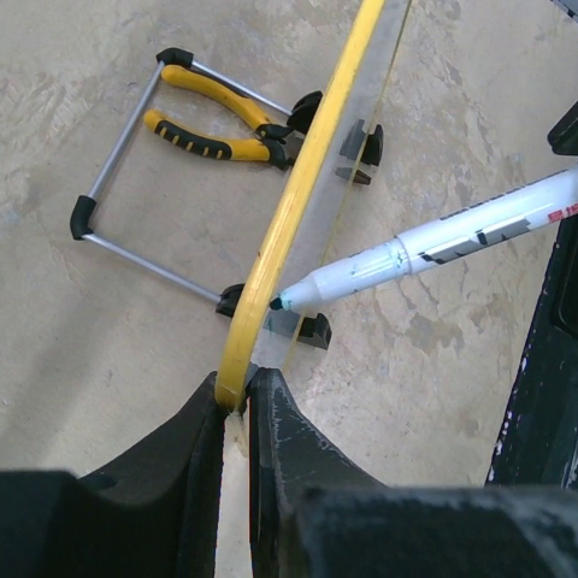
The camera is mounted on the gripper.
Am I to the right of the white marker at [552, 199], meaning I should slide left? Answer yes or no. No
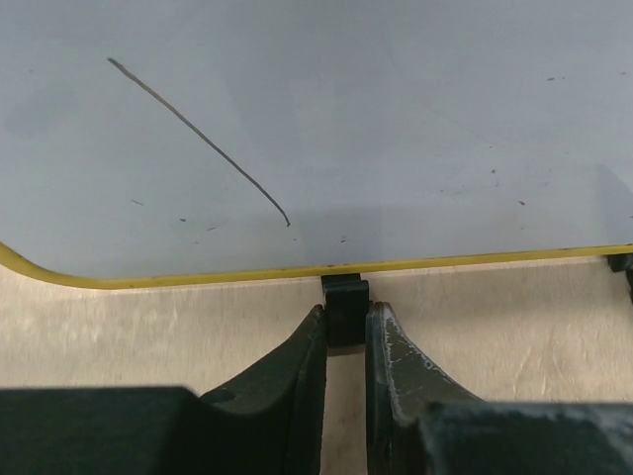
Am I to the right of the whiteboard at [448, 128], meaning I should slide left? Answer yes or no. No
